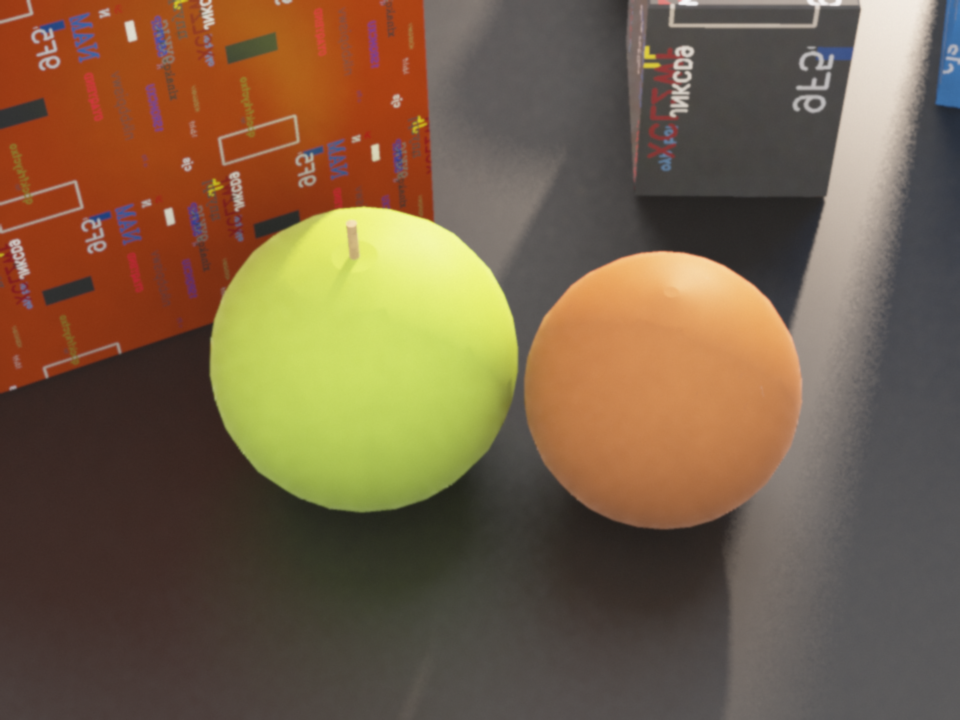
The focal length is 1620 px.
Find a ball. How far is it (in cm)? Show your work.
Pixel: (662, 390)
Endpoints: (524, 390), (801, 390)
Span in the image = 801 - 524 = 277 px
Physical span ~ 6.5 cm
Distance from the camera = focal length * physical span / span in the image = 1620 * 6.5 / 277 = 38.0 cm
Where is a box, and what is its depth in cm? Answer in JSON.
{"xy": [737, 94], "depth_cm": 46.2}
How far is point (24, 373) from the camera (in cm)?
43.9
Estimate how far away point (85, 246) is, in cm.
41.9
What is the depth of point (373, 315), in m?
0.36
